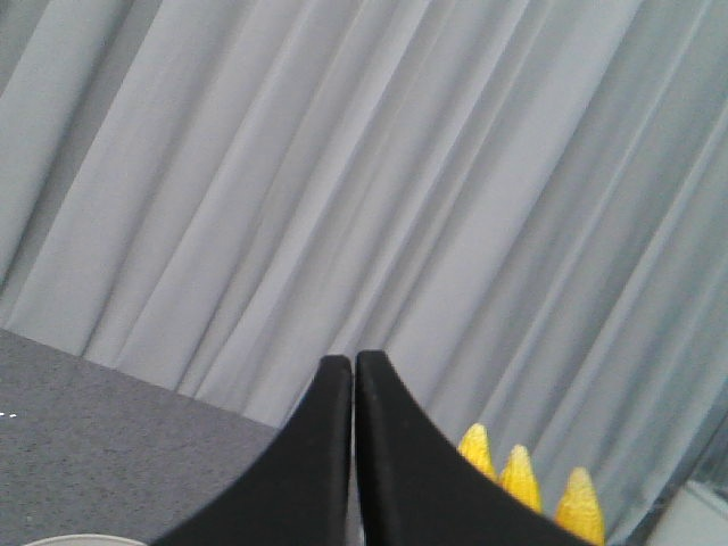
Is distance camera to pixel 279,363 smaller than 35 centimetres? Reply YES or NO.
NO

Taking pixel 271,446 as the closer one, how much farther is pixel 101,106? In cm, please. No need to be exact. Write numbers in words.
Sixty-two centimetres

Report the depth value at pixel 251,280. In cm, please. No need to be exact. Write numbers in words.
Seventy-nine centimetres

